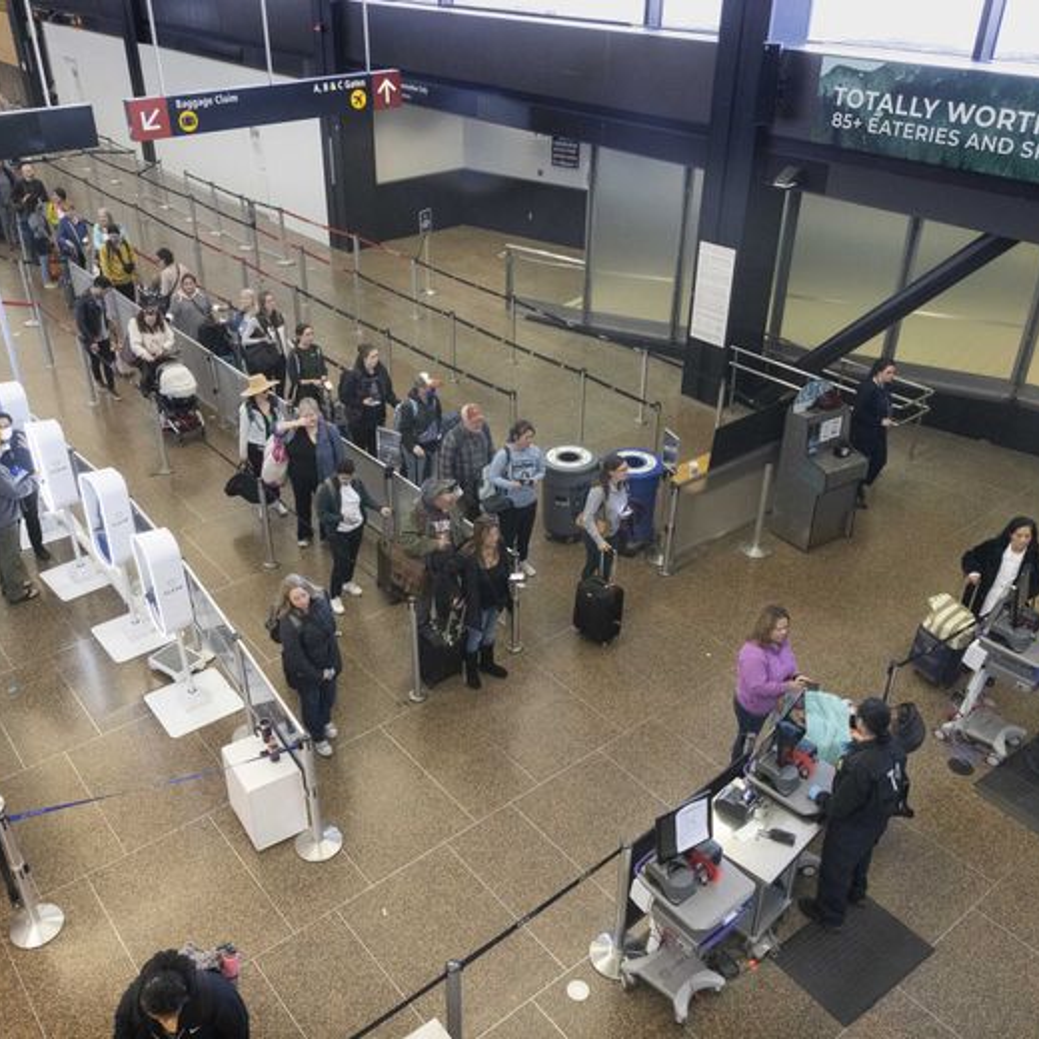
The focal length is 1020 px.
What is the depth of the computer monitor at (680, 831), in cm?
503.9
